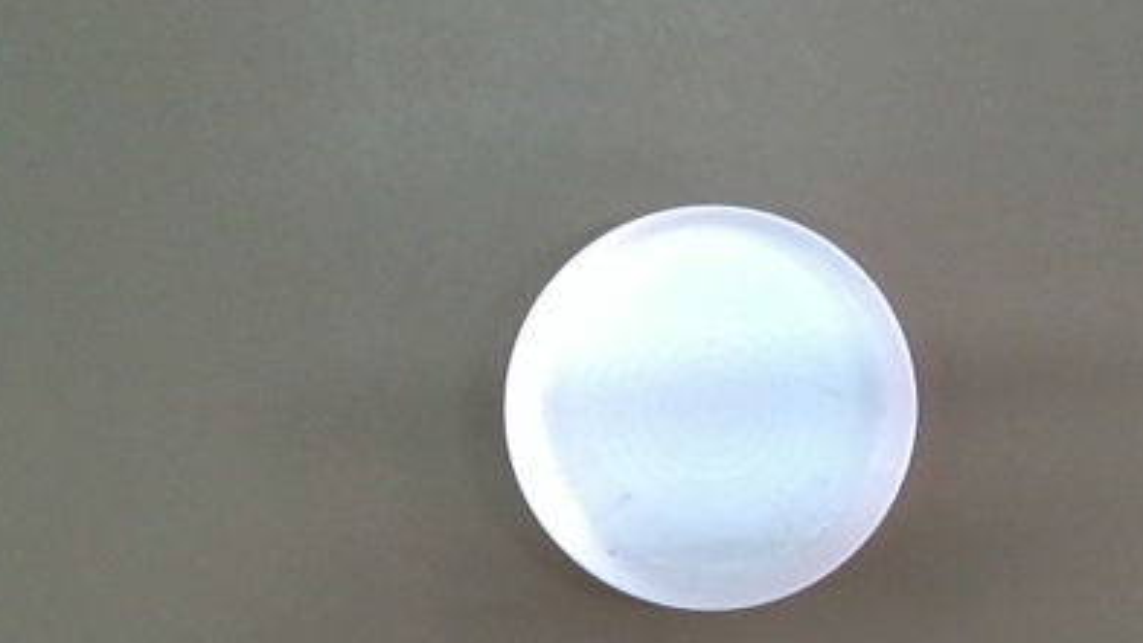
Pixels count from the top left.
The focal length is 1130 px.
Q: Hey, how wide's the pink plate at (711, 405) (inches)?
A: 7.3 inches
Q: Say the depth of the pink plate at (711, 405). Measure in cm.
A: 52.2 centimeters
